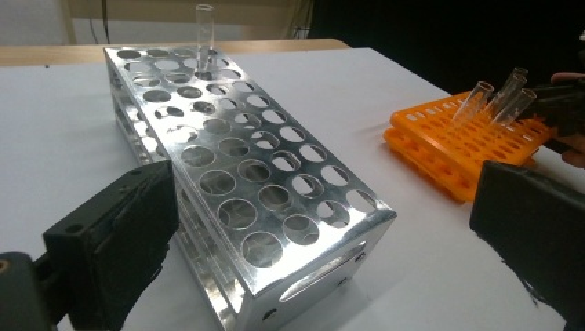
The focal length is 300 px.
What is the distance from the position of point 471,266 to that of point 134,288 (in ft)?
0.910

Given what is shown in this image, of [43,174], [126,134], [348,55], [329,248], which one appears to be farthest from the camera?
[348,55]

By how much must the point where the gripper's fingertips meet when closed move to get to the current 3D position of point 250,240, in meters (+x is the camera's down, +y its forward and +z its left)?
(0.033, 0.029, 0.029)

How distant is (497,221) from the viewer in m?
0.081

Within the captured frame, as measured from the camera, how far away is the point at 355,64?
0.584 metres

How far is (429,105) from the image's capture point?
1.260ft

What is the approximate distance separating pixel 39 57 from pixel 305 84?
1.164ft

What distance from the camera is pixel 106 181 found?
236 millimetres

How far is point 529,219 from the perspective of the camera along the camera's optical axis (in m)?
0.072

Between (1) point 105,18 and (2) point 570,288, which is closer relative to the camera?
(2) point 570,288

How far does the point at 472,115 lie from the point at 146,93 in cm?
28.9

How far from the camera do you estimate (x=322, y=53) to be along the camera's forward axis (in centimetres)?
58.6

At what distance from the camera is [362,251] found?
0.612 ft

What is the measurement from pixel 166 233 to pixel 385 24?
57.97 inches

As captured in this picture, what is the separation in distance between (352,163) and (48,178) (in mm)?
274

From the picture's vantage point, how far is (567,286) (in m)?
0.064

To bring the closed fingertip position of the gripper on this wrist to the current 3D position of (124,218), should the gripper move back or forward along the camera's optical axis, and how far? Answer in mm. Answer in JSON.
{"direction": "back", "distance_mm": 47}

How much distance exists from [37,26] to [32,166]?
2.255 meters

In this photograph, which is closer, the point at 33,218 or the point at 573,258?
the point at 573,258

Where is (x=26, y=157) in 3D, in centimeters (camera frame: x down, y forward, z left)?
(-0.6, 23.6, 21.1)

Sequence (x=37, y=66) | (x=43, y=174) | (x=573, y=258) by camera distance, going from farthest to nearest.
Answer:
(x=37, y=66) → (x=43, y=174) → (x=573, y=258)

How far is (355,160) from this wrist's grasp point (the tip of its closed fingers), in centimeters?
23.4

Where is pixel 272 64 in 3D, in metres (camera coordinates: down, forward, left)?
(-0.166, 0.488, 0.032)

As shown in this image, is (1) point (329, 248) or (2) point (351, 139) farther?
(2) point (351, 139)

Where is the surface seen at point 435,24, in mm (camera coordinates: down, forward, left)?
(-544, 1141, -549)

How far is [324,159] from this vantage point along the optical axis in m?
0.204

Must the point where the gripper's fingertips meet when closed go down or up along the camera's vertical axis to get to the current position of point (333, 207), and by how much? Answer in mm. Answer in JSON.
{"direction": "down", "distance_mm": 22}
